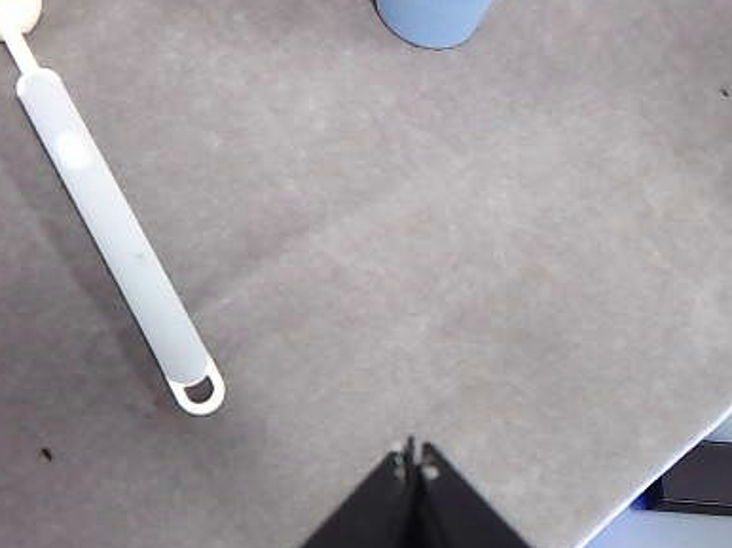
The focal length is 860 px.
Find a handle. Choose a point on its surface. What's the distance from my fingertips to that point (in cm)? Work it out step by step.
Where the fingertips would meet: at (414, 473), depth: about 13.3 cm
Handle: at (179, 349), depth: about 34.1 cm
Forward = object depth - fingertip depth = 34.1 - 13.3 = 20.8 cm
Right of the fingertips: about -9.3 cm
Down from the fingertips: about -0.7 cm
Straight-line distance = sqrt(forward^2 + right^2 + down^2) = sqrt(20.8^2 + (-9.3)^2 + (-0.7)^2) = 22.8 cm
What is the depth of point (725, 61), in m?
0.50
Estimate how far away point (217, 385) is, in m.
0.35
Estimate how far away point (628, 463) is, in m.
0.38
